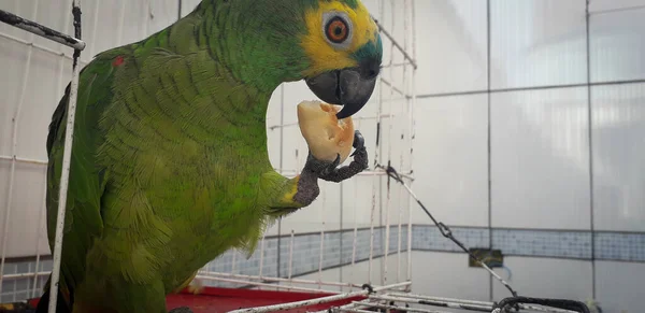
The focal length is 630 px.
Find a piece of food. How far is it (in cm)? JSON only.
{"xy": [325, 130], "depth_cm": 41.5}
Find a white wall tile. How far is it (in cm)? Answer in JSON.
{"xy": [540, 159], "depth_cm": 107.7}
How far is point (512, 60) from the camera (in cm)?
111.3
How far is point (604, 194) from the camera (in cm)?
102.8
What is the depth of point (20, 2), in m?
0.48
